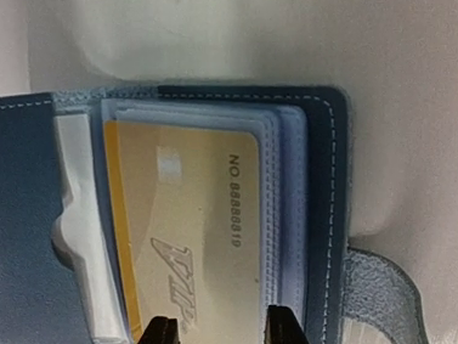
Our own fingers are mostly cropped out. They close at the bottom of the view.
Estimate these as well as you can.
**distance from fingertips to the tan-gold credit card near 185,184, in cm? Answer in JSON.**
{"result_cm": 4.0}

